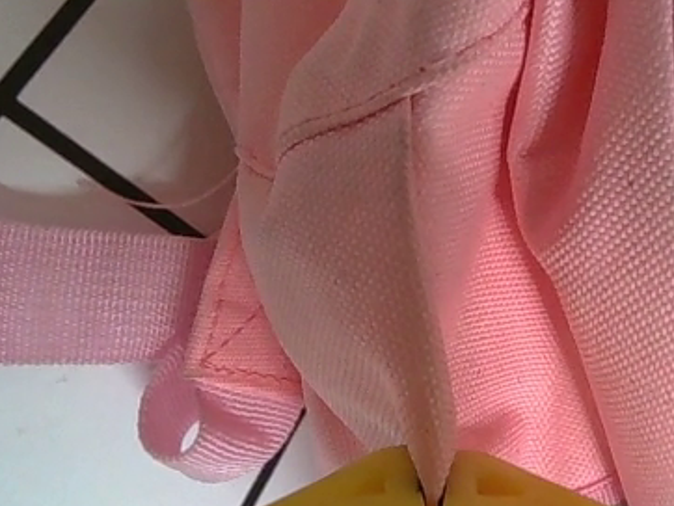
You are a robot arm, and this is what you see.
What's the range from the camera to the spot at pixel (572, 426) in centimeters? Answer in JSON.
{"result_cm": 11.4}
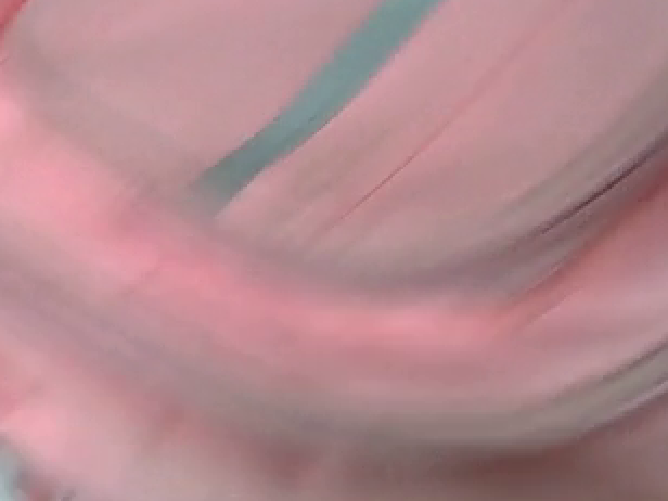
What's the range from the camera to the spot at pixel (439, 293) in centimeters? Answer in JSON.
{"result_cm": 15.1}
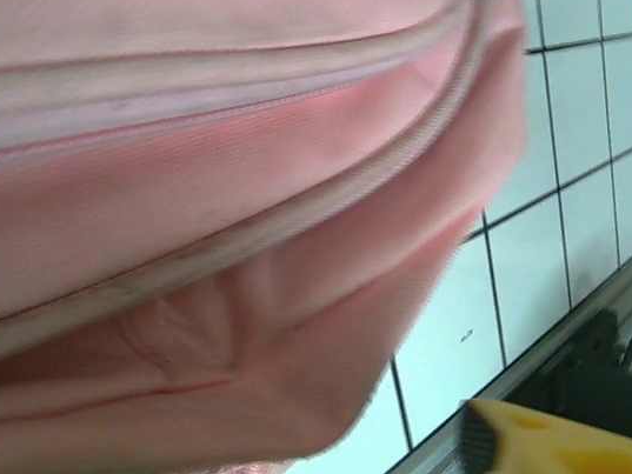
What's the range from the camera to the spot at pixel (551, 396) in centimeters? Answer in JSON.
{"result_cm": 33.9}
